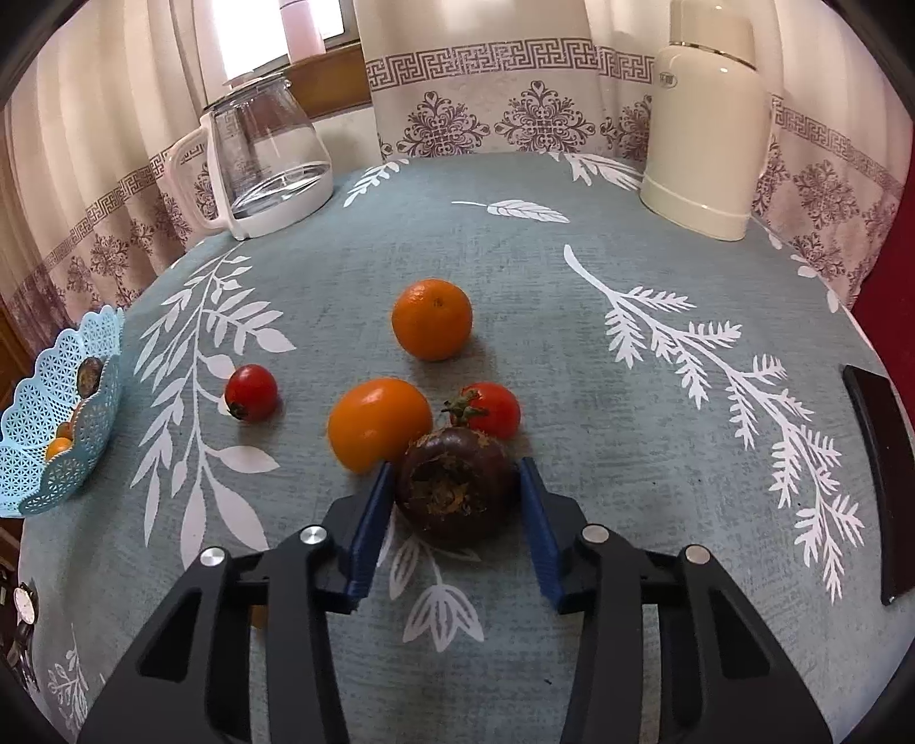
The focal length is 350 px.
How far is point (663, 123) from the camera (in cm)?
21.9
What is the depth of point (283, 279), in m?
0.255
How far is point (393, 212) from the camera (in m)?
0.305
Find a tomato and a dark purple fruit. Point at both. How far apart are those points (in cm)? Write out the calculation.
Tomato: at (252, 396), depth ~ 15.5 cm
Dark purple fruit: at (458, 476), depth ~ 10.8 cm
Offset across the image ~ 10.4 cm
Depth offset = 15.5 - 10.8 = 4.7 cm
Total distance = sqrt(offset across the image**2 + depth offset**2) = sqrt(10.4**2 + 4.7**2) = 11.4 cm
